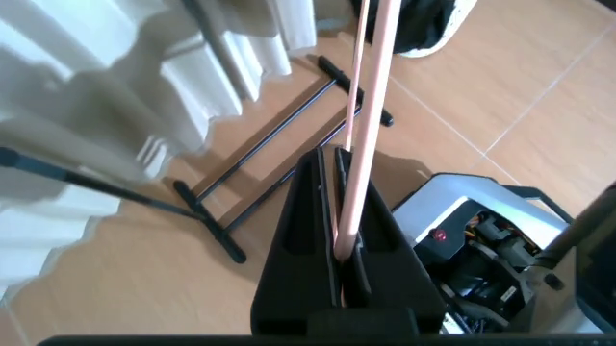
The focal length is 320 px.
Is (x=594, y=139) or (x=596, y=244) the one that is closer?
(x=596, y=244)

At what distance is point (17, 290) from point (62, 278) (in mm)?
169

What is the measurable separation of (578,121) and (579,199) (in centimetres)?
30.0

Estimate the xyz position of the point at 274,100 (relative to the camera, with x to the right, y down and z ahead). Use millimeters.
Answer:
(-120, -297, 1272)

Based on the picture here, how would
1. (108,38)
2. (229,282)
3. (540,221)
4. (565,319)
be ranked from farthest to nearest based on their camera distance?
(229,282), (540,221), (108,38), (565,319)

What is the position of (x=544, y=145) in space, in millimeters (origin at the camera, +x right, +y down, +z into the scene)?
(875, -104, 1139)

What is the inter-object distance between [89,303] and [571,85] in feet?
6.450

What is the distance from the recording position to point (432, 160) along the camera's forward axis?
1.154 metres

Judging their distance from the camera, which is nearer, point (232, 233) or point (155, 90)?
point (155, 90)

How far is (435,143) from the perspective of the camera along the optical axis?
1170 millimetres

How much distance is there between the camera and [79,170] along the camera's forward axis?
983 mm

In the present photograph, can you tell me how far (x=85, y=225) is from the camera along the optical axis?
114.4cm

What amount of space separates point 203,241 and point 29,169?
70.9 cm

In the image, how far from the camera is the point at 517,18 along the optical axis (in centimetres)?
128.3

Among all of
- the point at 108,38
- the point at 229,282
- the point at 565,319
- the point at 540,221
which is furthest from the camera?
the point at 229,282

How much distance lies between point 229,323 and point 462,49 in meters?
1.366

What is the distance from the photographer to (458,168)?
113.8 centimetres

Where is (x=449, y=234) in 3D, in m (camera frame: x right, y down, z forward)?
(0.389, 0.164, 0.839)

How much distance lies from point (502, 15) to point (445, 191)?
92.8 centimetres

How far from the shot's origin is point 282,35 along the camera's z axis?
3.837 ft

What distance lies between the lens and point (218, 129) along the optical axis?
1259 mm

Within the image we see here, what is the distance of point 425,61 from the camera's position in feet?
4.139
